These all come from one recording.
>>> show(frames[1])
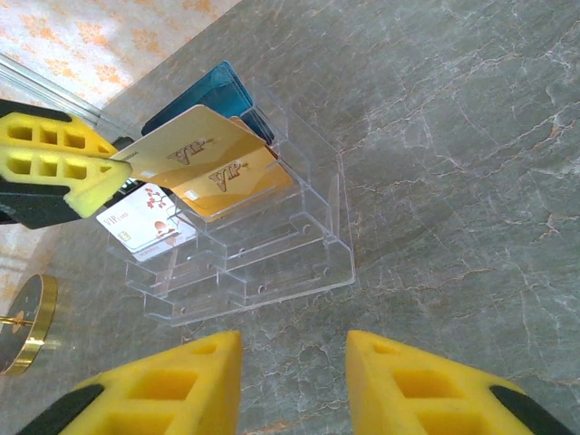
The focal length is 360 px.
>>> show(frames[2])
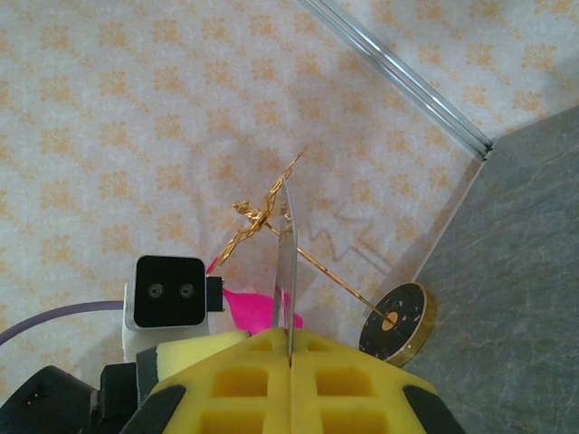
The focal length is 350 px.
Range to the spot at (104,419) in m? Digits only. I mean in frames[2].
0.159
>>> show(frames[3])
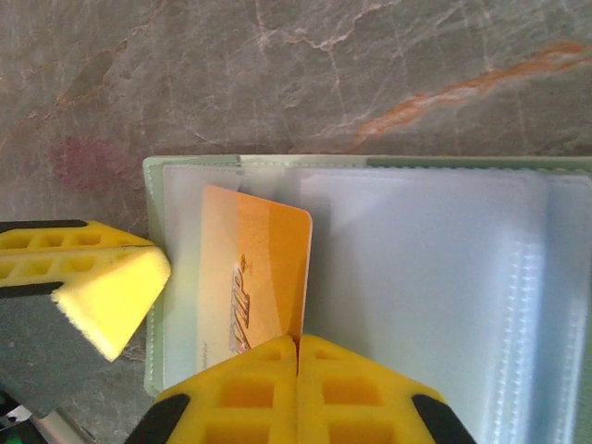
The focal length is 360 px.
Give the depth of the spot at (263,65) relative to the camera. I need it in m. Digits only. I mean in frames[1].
0.399
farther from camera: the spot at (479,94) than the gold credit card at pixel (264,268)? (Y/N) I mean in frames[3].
N
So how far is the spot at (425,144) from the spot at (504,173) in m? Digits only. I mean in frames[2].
0.191
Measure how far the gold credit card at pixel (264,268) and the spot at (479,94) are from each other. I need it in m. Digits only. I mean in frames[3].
0.071
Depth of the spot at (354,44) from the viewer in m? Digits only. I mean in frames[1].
0.313
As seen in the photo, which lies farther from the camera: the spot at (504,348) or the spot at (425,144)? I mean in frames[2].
spot at (425,144)
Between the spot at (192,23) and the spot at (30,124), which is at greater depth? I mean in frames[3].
spot at (30,124)
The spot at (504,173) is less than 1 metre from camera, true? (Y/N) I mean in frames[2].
Y
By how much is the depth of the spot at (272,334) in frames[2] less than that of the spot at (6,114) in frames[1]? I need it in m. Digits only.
0.090
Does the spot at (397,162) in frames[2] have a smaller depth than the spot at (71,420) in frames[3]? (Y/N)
N
